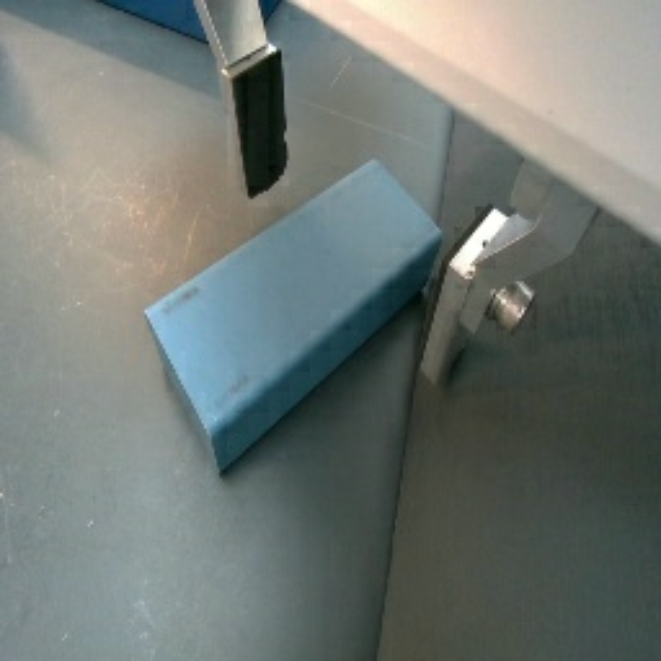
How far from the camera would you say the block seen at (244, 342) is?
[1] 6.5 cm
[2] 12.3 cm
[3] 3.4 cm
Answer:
[2] 12.3 cm
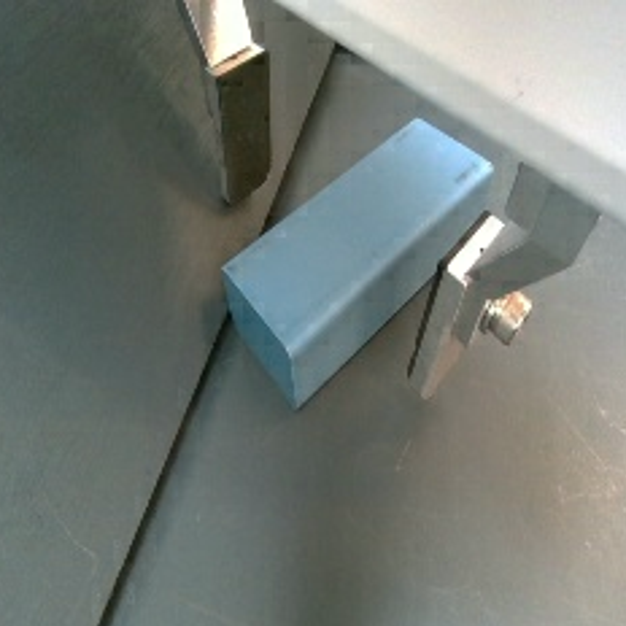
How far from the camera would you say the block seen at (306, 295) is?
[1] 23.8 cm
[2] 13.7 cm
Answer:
[2] 13.7 cm
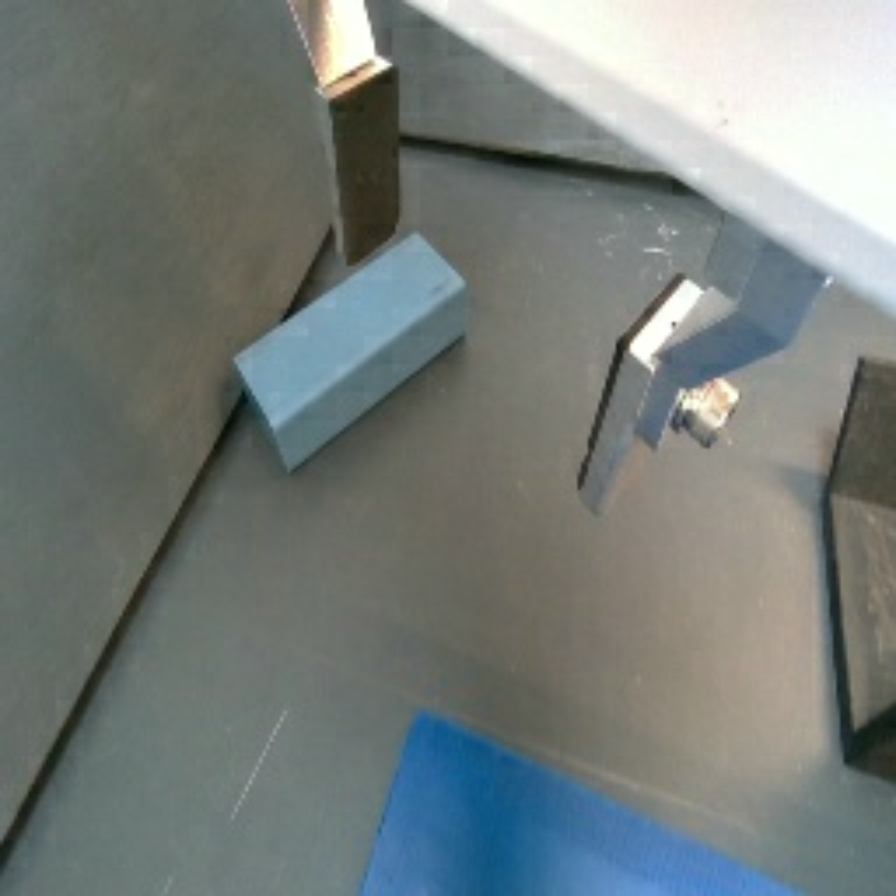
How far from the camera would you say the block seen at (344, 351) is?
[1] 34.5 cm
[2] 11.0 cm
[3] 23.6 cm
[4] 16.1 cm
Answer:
[3] 23.6 cm
